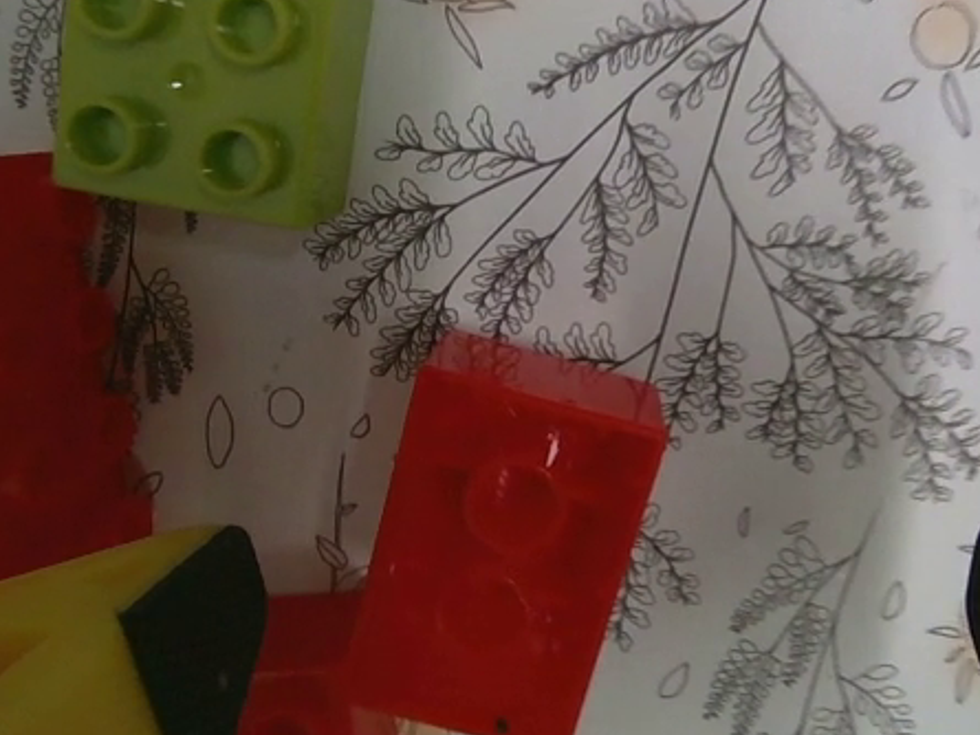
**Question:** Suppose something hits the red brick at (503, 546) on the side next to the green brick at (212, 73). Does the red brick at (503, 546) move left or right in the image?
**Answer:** right

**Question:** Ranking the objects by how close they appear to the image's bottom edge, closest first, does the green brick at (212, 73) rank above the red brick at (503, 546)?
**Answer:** no

